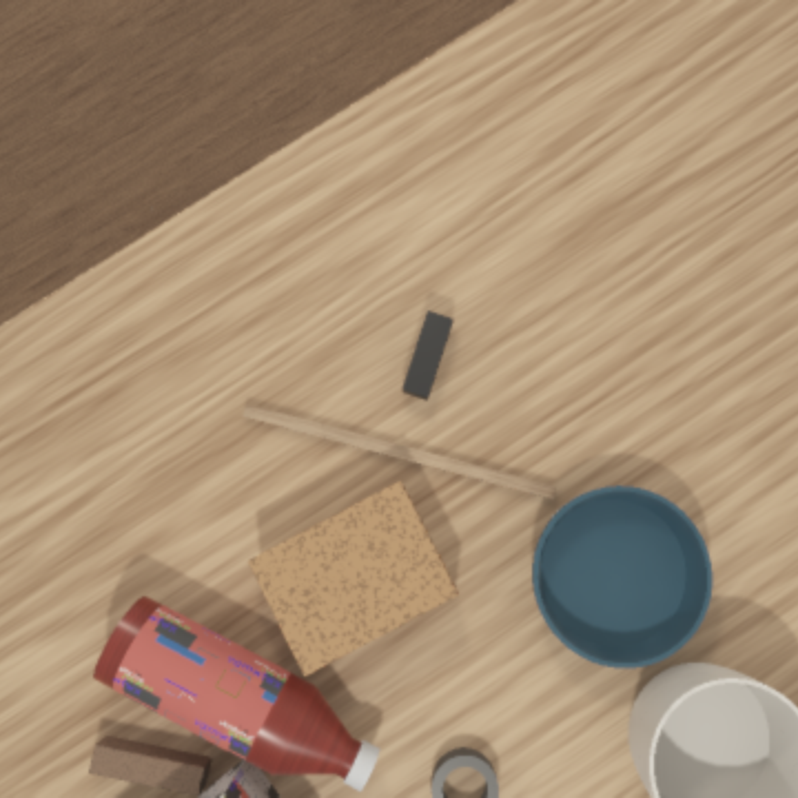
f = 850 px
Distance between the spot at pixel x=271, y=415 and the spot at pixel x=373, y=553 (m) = 0.133
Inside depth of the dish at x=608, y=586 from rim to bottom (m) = 0.029
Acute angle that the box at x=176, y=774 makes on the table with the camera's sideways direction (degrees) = 11
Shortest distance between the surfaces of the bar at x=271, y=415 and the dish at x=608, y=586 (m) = 0.010
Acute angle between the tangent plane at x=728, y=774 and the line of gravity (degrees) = 90
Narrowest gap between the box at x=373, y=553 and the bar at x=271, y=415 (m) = 0.016
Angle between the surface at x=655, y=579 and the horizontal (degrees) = 0
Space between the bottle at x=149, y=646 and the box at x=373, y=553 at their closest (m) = 0.007
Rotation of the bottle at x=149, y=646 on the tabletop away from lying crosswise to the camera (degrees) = 27
